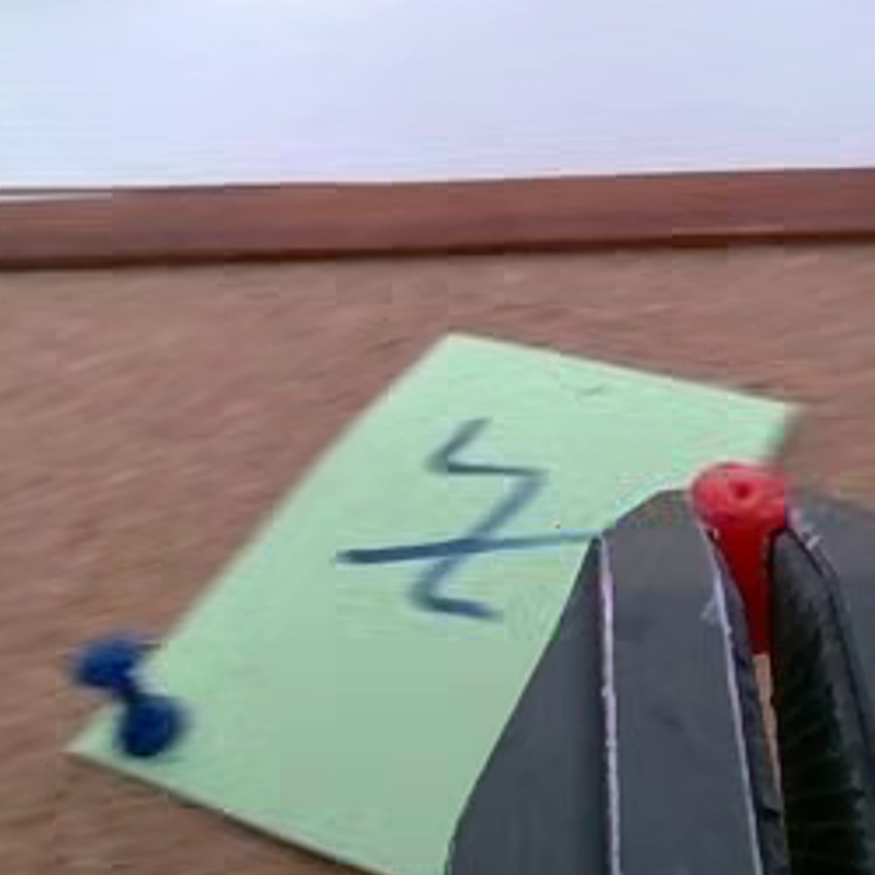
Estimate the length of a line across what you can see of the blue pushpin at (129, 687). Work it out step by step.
Physical size ≈ 1.3 cm
Edges: (98, 641), (170, 749)
Apparent size = √((170 - 98)² + (749 - 641)²) = 130 px
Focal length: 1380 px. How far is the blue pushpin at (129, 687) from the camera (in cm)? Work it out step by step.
Distance from the camera = focal length × physical size / apparent size = 1380 × 1.3 / 130 = 13.8 cm
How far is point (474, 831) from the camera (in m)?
0.066
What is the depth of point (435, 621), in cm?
15.1
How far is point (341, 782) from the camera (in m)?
0.135
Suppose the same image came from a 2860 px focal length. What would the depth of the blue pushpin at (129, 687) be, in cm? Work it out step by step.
Distance from the camera = focal length × physical size / apparent size = 2860 × 1.3 / 130 = 28.6 cm
